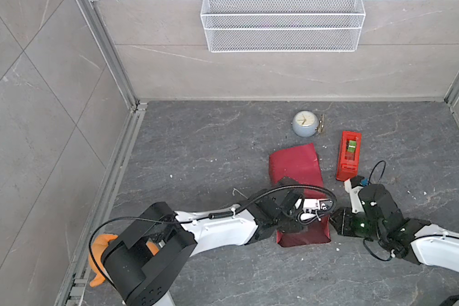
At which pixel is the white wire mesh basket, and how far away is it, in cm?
(226, 26), 95.2 cm
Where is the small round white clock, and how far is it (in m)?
(305, 123), 1.108 m
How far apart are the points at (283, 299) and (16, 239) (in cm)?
61.5
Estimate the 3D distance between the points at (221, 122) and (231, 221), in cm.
62.0
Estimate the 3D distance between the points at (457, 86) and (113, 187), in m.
1.206
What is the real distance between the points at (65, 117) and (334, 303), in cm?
83.9
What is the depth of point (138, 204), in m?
0.971
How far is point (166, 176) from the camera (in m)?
1.027
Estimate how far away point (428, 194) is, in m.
0.988
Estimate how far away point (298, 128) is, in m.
1.115
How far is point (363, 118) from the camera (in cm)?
117.9
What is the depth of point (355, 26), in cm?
90.1
